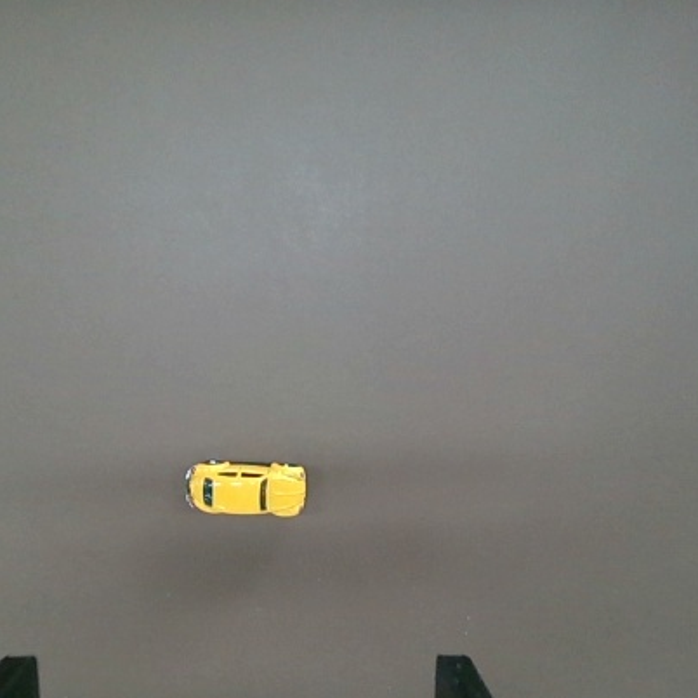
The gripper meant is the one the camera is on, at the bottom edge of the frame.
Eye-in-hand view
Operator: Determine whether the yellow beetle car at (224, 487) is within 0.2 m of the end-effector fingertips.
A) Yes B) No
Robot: B
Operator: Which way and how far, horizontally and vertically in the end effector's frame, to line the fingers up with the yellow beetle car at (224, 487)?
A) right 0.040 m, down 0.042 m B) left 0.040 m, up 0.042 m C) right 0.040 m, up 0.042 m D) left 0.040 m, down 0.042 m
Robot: D
